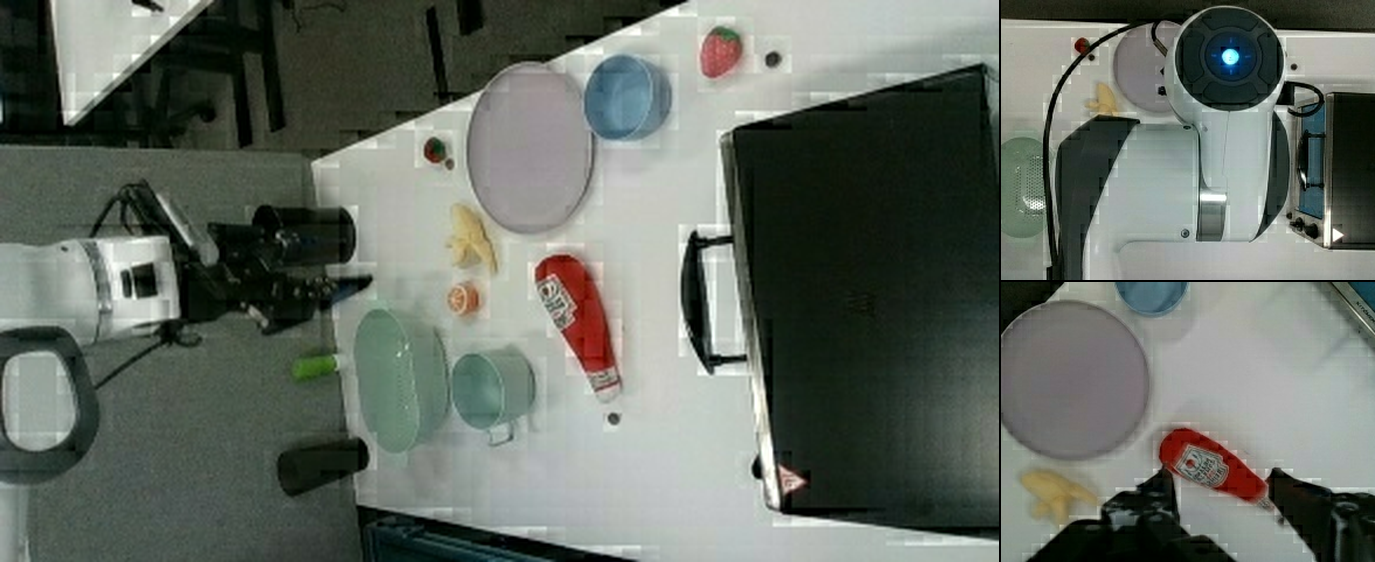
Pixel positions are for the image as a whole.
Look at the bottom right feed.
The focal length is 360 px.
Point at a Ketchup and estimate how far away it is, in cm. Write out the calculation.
Pixel: (1213, 469)
Edge pixels: (1204, 486), (1224, 447)
Apparent span = sqrt((1224 - 1204)**2 + (486 - 447)**2) = 44 px
Actual span ~ 6.6 cm
Depth = focal length * actual span / apparent span = 360 * 6.6 / 44 = 54.0 cm
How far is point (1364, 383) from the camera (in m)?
0.60
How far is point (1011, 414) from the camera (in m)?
0.56
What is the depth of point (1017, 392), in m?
0.56
